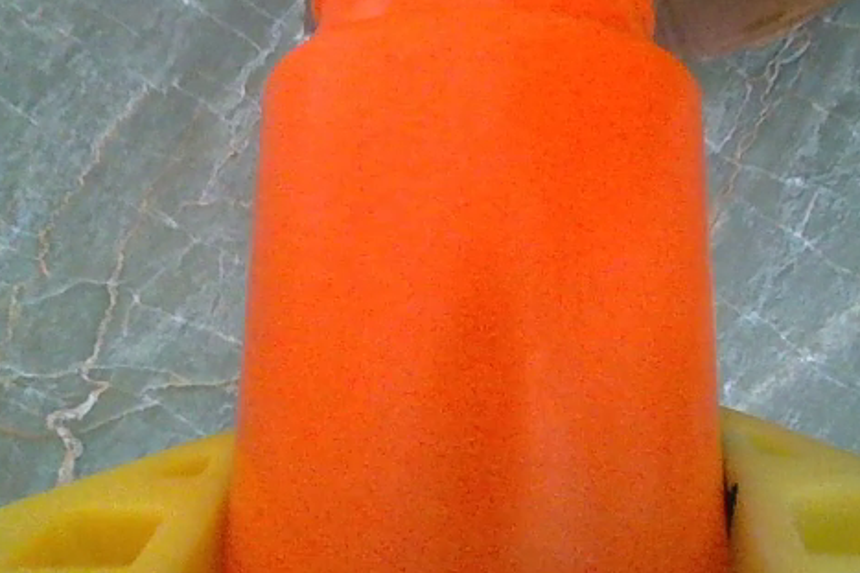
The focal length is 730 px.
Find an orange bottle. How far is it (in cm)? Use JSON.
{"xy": [477, 424], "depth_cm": 5.9}
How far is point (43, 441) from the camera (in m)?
0.142
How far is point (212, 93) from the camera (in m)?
0.141
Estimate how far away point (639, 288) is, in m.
0.066
